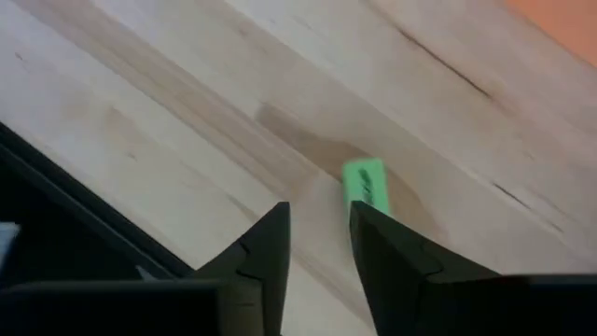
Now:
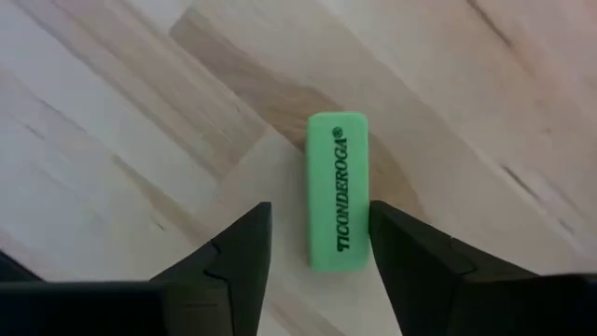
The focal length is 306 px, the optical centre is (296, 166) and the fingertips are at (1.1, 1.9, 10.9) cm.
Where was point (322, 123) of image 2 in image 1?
[352, 166]
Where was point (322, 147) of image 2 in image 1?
[353, 183]
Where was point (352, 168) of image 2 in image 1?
[376, 196]
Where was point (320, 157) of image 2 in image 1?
[353, 189]
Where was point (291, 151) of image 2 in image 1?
[337, 185]
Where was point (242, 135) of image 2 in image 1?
[302, 175]
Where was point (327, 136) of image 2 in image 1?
[356, 175]
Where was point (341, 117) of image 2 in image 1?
[365, 161]
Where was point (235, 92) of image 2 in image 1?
[296, 149]
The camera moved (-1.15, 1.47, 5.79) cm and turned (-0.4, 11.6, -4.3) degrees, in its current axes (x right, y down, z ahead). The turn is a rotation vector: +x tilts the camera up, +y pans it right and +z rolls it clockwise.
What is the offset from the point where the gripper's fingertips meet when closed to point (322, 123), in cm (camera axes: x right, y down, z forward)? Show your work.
Match in image 1: (352, 166)
Lens distortion: small
Without the rotation = (352, 166) rotated by (0.4, -11.6, 4.3) degrees = (289, 166)
Parallax in y = 166 - 123 = 43 px
Pixels from centre = 166 - 166 = 0 px
Depth = (focal length * move down - pixels from centre * move ahead) / parallax = (306 * 1.47 - 0 * 5.79) / 43 = (449.82 - 0) / 43 = 449.82 / 43 = 10.5 cm
Right of the camera = (x - centre x) * depth / focal length = (322 - 296) * 10.5 / 306 = 0.9 cm
Down from the camera = (y - centre y) * depth / focal length = (123 - 166) * 10.5 / 306 = -1.5 cm
Offset = (right, down, depth) - fingertips = (0.9, -1.5, 10.5) - (1.1, 1.9, 10.9) = (-0.2, -3.4, -0.4) cm
Is that point where the fingertips would close? no
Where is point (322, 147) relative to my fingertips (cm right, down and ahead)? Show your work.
Match in image 1: (353, 183)
Lens distortion: small
Without the rotation = (353, 183) rotated by (0.4, -11.6, 4.3) degrees = (289, 182)
Parallax in y = 182 - 147 = 35 px
Pixels from centre = 182 - 166 = 16 px
Depth = (focal length * move down - pixels from centre * move ahead) / parallax = (306 * 1.47 - 16 * 5.79) / 35 = (449.82 - 92.64) / 35 = 357.18 / 35 = 10.2 cm
Right of the camera = (x - centre x) * depth / focal length = (322 - 296) * 10.2 / 306 = 0.9 cm
Down from the camera = (y - centre y) * depth / focal length = (147 - 166) * 10.2 / 306 = -0.6 cm
Offset = (right, down, depth) - fingertips = (0.9, -0.6, 10.2) - (1.1, 1.9, 10.9) = (-0.2, -2.5, -0.7) cm
Is that point where the fingertips would close? no
